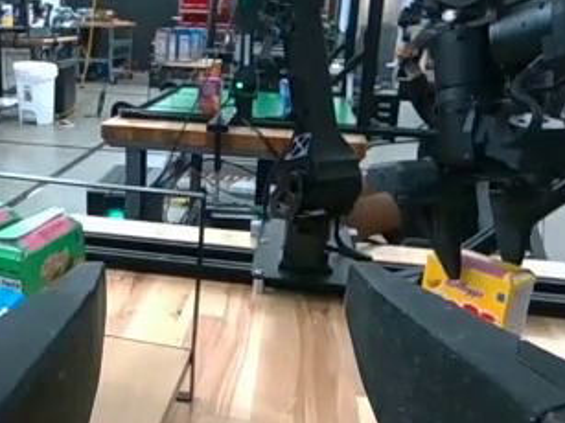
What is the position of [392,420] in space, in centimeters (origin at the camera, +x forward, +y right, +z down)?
(9.4, 1.6, 3.1)

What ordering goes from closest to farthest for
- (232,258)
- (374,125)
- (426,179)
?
1. (426,179)
2. (232,258)
3. (374,125)

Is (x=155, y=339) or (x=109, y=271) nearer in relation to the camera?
(x=155, y=339)

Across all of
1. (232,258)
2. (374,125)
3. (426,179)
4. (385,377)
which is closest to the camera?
(385,377)

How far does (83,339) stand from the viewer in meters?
0.08

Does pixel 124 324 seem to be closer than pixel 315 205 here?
Yes

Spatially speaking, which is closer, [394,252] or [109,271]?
[109,271]

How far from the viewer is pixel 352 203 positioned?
0.71 meters

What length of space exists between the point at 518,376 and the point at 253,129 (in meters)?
1.71

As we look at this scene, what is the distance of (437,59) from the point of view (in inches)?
20.41

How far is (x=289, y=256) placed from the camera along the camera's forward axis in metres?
0.73

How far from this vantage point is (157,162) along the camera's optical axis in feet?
7.27

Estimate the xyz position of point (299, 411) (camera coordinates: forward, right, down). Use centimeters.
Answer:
(51.1, 1.2, 16.6)

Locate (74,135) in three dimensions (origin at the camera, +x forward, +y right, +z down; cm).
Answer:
(453.8, -165.1, -60.7)

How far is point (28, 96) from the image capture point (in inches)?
189.17

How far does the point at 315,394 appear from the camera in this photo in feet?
1.76

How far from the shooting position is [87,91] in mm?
5145

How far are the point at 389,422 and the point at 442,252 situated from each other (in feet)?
1.45

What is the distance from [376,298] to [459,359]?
0.02 meters

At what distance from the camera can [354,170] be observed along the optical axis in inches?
27.34

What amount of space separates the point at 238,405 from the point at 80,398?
1.458 feet

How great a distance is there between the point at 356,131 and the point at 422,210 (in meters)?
1.28

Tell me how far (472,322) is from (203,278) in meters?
0.66
